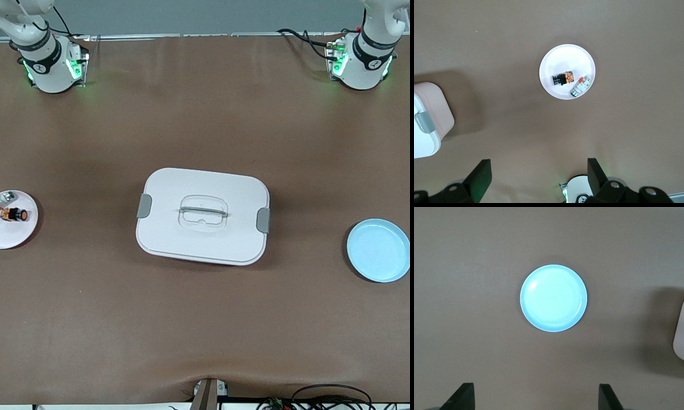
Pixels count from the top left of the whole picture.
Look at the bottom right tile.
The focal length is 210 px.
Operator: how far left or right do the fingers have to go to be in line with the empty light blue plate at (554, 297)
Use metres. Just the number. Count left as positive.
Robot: -0.022
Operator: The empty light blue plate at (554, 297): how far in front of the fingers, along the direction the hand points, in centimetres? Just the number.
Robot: 44.2
